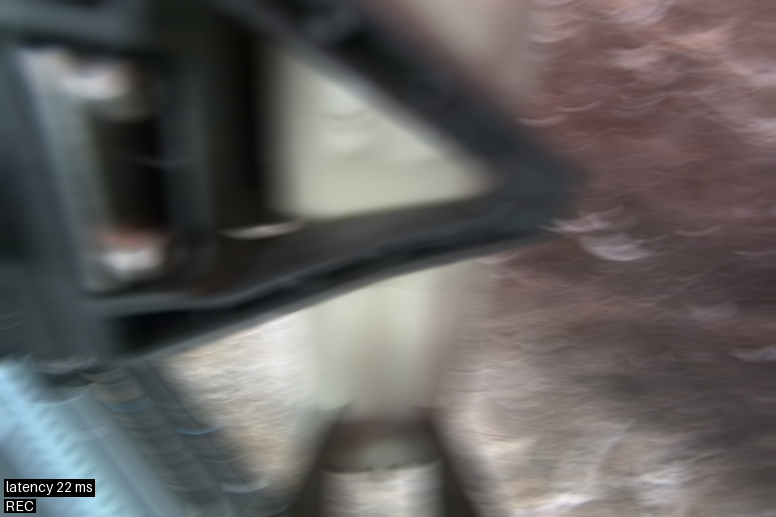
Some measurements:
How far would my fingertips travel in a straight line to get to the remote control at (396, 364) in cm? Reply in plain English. 2.9 centimetres.
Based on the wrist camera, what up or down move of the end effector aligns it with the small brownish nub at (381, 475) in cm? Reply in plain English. About 0.7 centimetres down.
